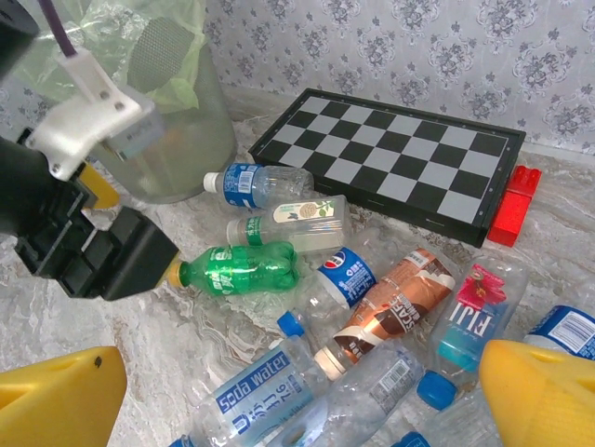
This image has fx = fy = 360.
If you stood in front of the camera looking at it, would the red block at (509, 219) be on your left?
Answer: Yes
Spin the picture a full turn in its own plane. Which side of the red block at (509, 219) is the green bottle at (226, 270) on then, left or right?
Answer: Left
